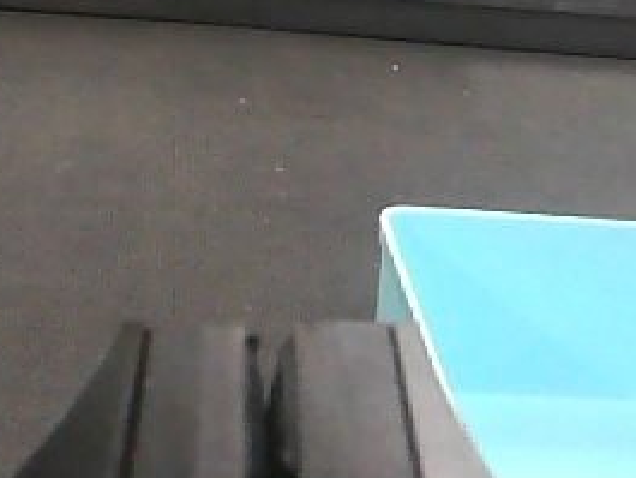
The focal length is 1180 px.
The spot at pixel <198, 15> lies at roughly 101.8 cm from the camera.
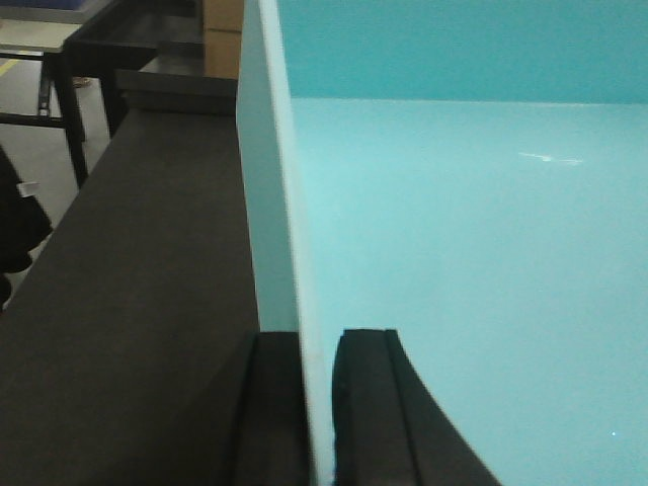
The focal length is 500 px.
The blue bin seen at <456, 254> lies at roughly 23.3 cm from the camera.
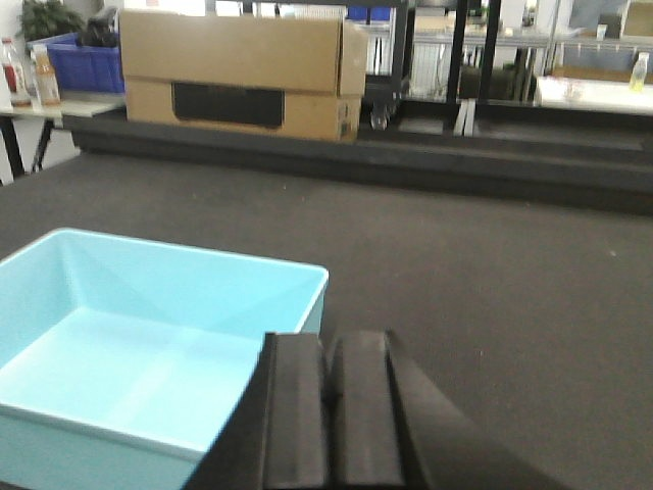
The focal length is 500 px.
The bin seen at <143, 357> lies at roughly 53.5 cm from the camera.
